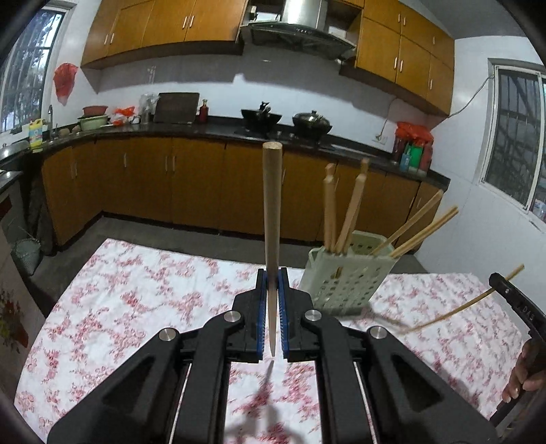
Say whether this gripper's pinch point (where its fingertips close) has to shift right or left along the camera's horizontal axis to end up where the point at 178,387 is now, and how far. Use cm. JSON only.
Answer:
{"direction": "left", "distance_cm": 3.3}

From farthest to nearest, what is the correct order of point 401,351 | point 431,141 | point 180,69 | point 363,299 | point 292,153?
point 431,141 → point 180,69 → point 292,153 → point 363,299 → point 401,351

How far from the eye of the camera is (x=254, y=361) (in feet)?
0.219

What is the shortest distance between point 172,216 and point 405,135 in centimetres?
223.6

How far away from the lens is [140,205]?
1449mm

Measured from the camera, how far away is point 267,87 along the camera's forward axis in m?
1.588

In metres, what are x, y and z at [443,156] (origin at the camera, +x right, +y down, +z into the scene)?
(1.691, -0.646, 1.489)

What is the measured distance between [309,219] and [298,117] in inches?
31.01

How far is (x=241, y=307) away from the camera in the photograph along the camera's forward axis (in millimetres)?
89

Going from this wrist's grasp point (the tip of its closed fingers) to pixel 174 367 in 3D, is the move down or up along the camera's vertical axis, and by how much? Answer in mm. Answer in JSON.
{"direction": "down", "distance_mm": 17}

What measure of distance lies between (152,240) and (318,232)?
1.283 metres

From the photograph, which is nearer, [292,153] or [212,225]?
[292,153]

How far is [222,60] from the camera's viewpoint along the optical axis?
1.443 meters

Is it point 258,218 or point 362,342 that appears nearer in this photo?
point 362,342

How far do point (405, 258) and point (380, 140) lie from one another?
3.972 ft

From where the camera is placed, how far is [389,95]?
160.1cm

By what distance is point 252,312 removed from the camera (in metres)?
0.086

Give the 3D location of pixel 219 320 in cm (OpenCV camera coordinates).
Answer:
(-2.1, 4.0, 7.7)

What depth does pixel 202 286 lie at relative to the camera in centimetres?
35.3

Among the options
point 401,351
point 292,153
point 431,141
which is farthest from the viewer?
point 431,141

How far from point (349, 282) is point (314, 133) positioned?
142.0 cm

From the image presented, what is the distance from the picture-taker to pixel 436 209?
157.0cm

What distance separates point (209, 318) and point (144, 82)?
2229 millimetres

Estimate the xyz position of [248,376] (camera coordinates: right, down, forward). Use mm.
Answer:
(-32, 206, 224)

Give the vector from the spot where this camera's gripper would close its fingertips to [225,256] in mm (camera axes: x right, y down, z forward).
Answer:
(-325, 204, 1290)

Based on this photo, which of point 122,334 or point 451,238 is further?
point 451,238

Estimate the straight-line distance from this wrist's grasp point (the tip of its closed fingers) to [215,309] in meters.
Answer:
0.234
